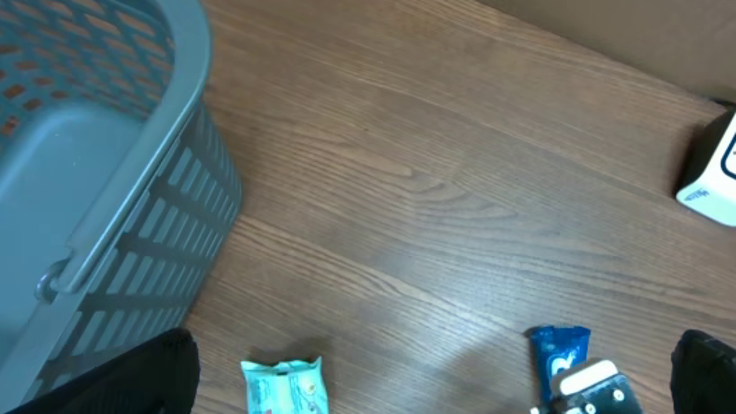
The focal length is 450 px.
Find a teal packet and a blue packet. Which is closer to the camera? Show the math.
Teal packet: pixel (283, 387), depth ≈ 41.1 cm
Blue packet: pixel (557, 341), depth ≈ 46.8 cm
Comparison: 41.1 < 46.8
Closer to the camera: teal packet
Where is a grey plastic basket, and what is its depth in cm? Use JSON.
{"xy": [114, 189], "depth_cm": 21.4}
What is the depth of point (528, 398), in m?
0.468
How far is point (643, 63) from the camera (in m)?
0.598
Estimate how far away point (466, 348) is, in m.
0.473
